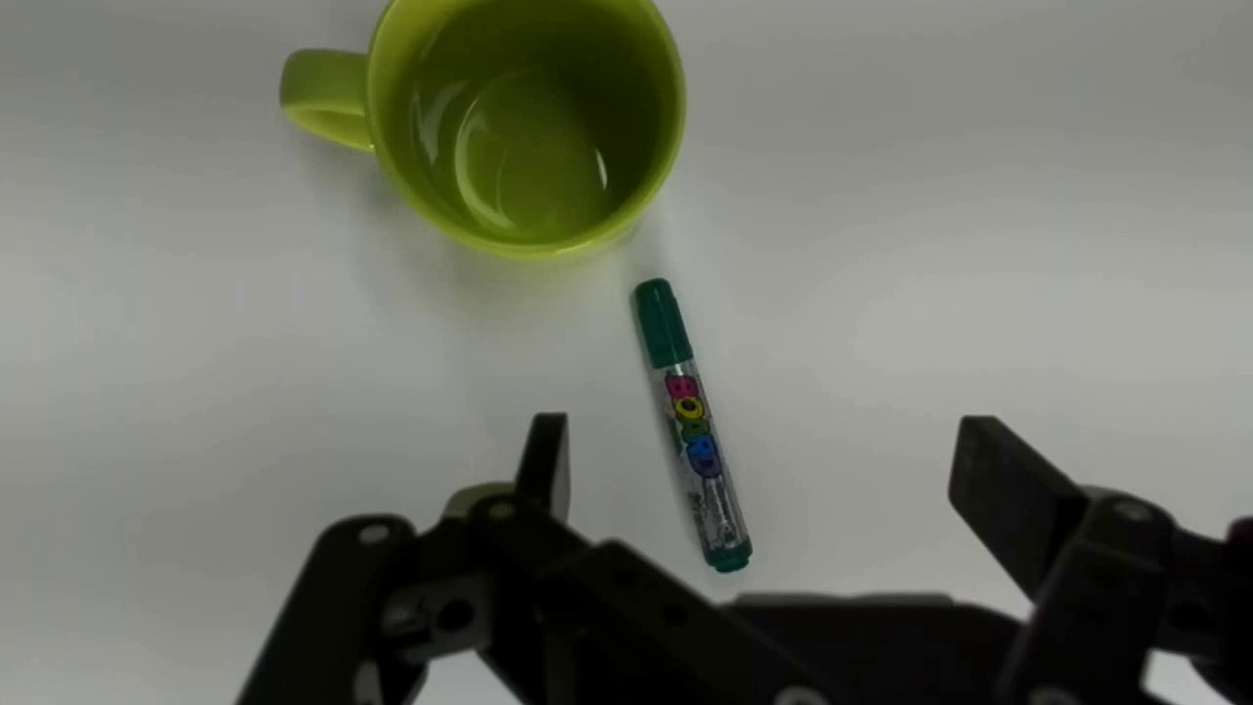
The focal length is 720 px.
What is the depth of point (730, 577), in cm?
29.8
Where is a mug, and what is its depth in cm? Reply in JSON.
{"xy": [529, 147], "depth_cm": 27.4}
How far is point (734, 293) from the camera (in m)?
0.291
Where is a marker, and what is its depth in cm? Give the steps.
Location: (693, 426)
Edges: (645, 281), (733, 571)
Size in pixels = √((733 − 645)² + (571 − 281)²) = 303 px
Actual size ≈ 12.0 cm
Distance = focal length × actual size ÷ size in pixels = 720 × 12.0 ÷ 303 = 28.5 cm
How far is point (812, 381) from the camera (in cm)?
29.4
